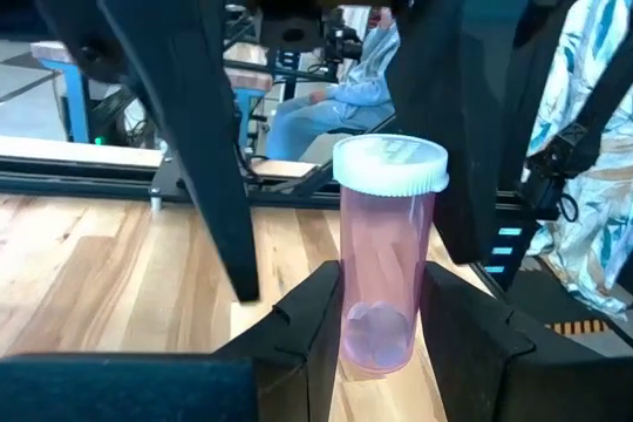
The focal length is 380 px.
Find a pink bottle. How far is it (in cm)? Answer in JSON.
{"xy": [389, 165], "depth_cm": 8.2}
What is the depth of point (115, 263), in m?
0.397
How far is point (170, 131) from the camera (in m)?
0.082
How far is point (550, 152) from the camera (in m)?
0.681
